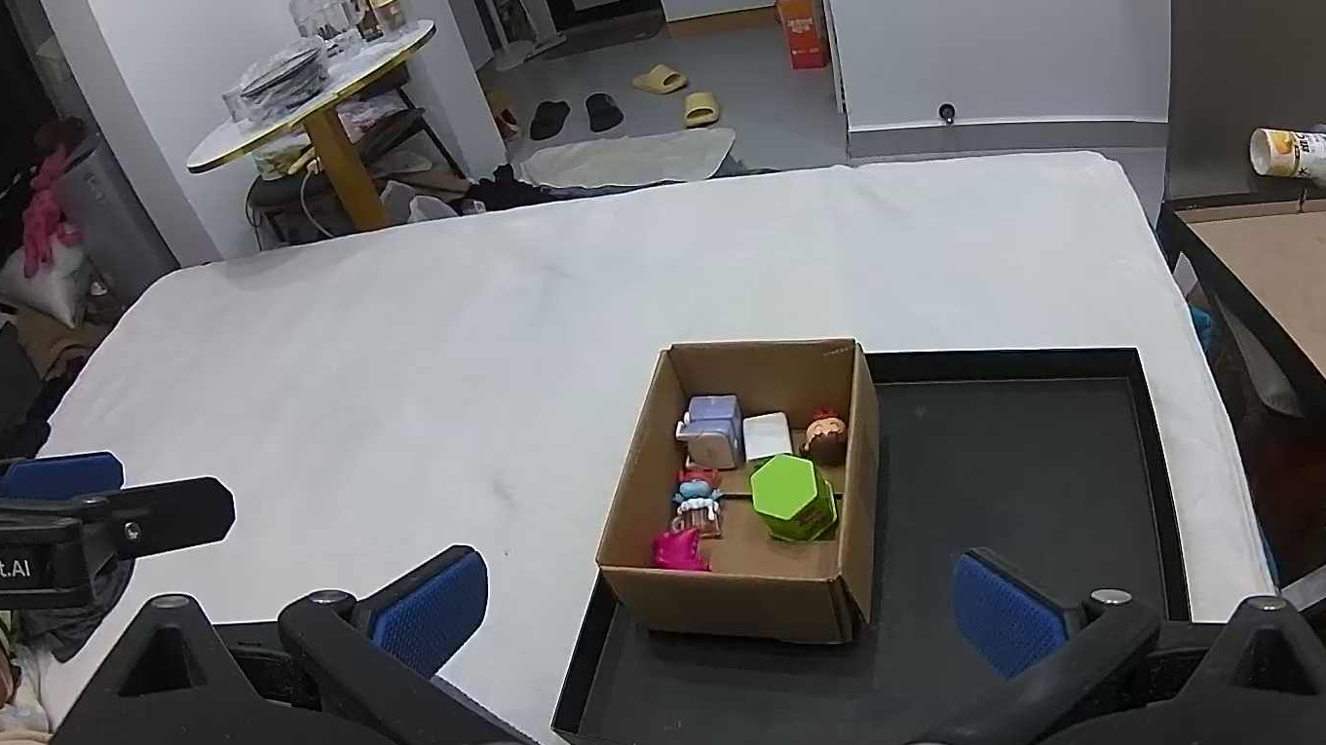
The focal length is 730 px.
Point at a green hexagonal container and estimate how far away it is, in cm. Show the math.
Position in the image: (792, 498)
Edge pixels: (790, 454), (796, 542)
Apparent size = √((796 - 790)² + (542 - 454)²) = 88 px
Actual size ≈ 5.8 cm
Depth = focal length × actual size / apparent size = 730 × 5.8 / 88 = 48.1 cm
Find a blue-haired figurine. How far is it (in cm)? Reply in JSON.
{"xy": [698, 496], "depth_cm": 50.1}
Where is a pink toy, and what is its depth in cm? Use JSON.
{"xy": [680, 549], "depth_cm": 46.1}
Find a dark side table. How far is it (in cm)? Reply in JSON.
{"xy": [1282, 281], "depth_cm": 55.9}
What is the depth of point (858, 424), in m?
0.442
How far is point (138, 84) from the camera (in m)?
1.165
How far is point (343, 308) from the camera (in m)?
0.883
